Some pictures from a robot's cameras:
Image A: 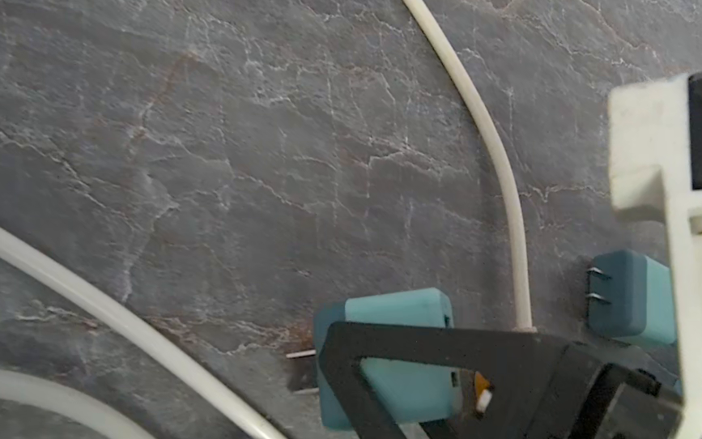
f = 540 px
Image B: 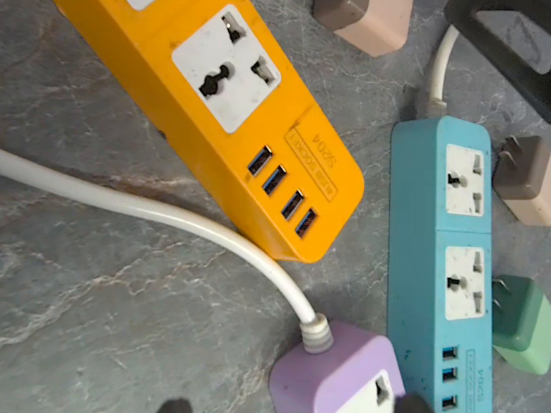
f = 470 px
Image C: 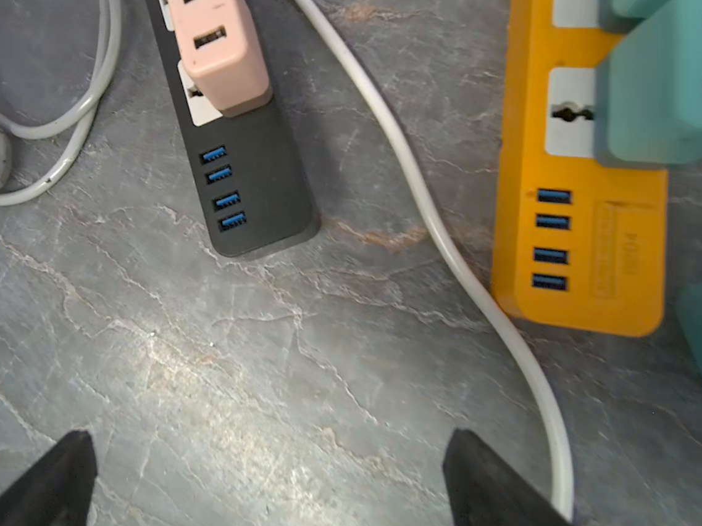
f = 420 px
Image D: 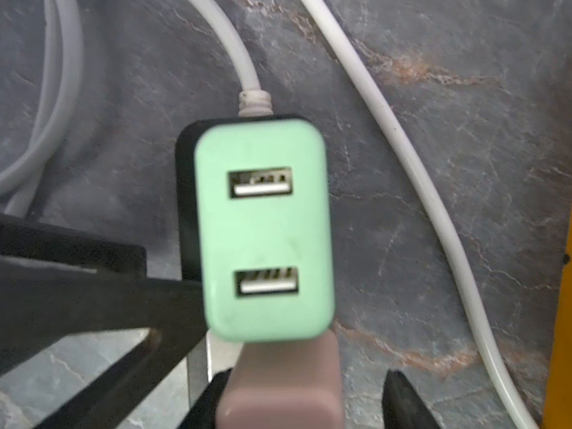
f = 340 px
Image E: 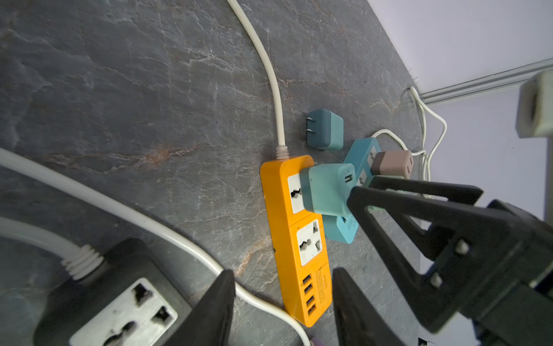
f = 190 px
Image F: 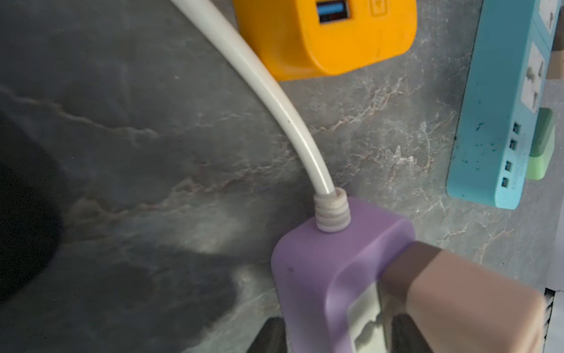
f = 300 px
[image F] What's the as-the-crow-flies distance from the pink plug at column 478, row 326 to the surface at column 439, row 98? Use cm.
12.3 centimeters.
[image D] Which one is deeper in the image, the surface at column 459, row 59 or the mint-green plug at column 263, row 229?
The surface at column 459, row 59.
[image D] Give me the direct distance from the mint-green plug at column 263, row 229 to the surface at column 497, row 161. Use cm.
11.5 centimeters.
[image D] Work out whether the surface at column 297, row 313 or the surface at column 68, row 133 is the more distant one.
The surface at column 68, row 133.
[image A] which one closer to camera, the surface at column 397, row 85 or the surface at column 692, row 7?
The surface at column 397, row 85.
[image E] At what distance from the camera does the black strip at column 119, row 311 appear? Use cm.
9.9 centimeters.
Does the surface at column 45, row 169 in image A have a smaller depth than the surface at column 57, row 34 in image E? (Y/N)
N.
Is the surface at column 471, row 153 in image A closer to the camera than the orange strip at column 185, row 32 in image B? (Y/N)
N.
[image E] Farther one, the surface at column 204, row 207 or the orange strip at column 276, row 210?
The orange strip at column 276, row 210.
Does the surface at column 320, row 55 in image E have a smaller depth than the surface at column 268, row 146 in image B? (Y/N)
N.
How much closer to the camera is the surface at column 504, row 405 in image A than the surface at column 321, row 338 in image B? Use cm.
9.3 centimeters.
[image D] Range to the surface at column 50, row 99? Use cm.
14.6 centimeters.
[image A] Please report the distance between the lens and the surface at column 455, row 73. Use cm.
27.0 centimeters.
